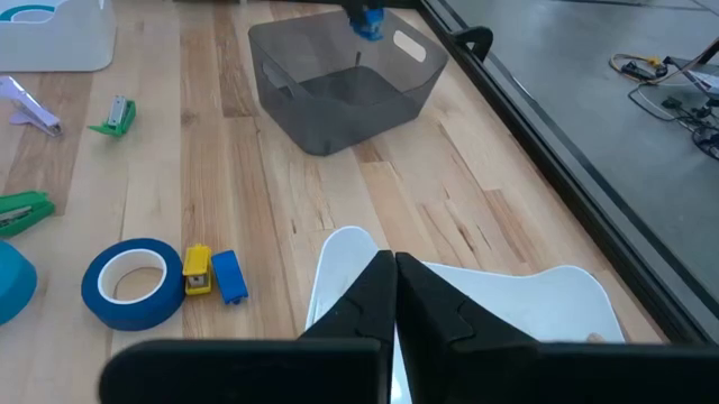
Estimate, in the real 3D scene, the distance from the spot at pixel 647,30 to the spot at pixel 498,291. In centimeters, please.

Close to 438.0 centimeters.

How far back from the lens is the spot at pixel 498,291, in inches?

I'd say 11.1 inches.

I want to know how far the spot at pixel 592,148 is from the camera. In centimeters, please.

It's about 213.0 centimeters away.

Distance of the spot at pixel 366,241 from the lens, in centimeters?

Its depth is about 25.0 centimeters.

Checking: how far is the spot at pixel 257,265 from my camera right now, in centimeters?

30.1 centimeters, roughly.

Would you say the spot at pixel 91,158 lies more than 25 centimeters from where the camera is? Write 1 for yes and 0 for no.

1

